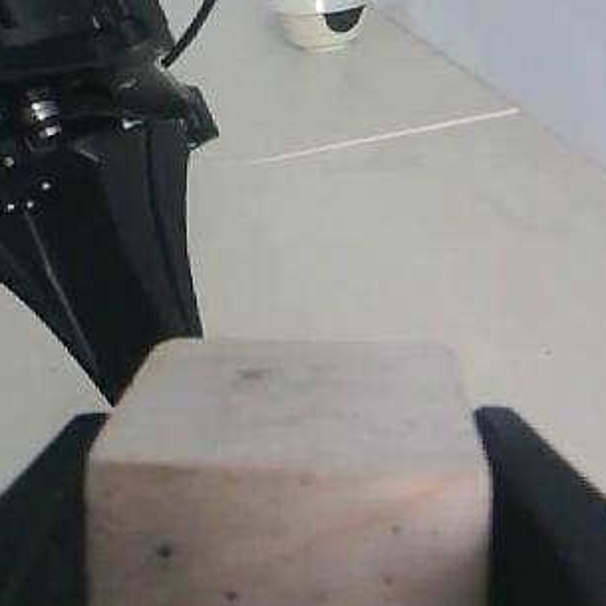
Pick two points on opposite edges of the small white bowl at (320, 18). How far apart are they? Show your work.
Physical size ≈ 10.3 cm
Opposite edges: (280, 22), (367, 14)
Apparent size = sqrt((367 - 280)^2 + (22 - 14)^2) = 87 px
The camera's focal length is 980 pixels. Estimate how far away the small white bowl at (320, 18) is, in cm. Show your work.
Depth = focal length * physical size / apparent size = 980 * 10.3 / 87 = 116.0 cm
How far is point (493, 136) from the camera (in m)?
0.861
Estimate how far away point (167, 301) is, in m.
0.247
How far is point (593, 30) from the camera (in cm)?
75.7
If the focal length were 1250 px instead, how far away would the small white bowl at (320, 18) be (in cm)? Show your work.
Depth = focal length * physical size / apparent size = 1250 * 10.3 / 87 = 148.0 cm
